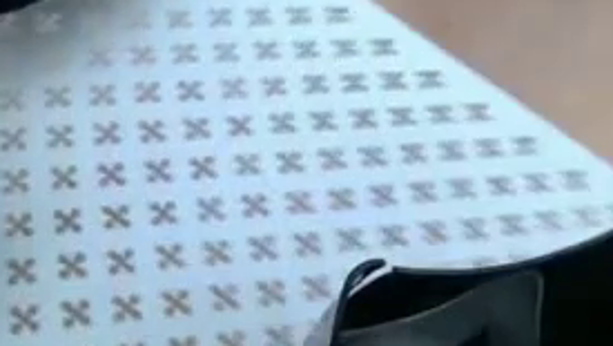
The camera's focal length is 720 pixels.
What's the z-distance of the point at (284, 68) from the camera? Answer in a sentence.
Measured from the camera, the point at (284, 68) is 19.9 cm away.
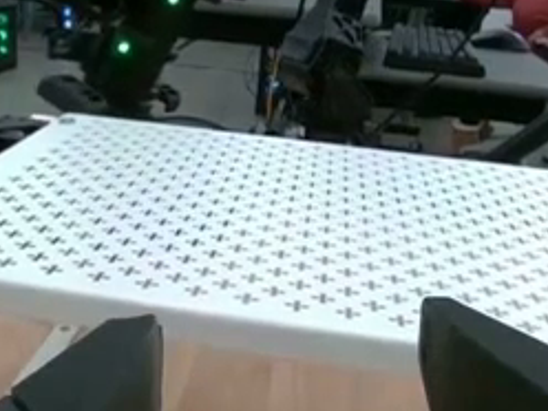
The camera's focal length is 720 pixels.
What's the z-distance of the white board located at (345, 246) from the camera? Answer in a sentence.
Measured from the camera, the white board located at (345, 246) is 27.9 cm away.
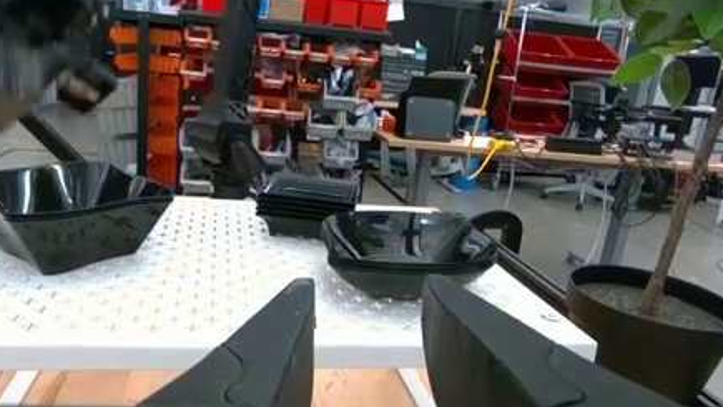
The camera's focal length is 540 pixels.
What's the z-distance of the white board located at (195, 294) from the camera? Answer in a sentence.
Measured from the camera, the white board located at (195, 294) is 24.8 cm away.
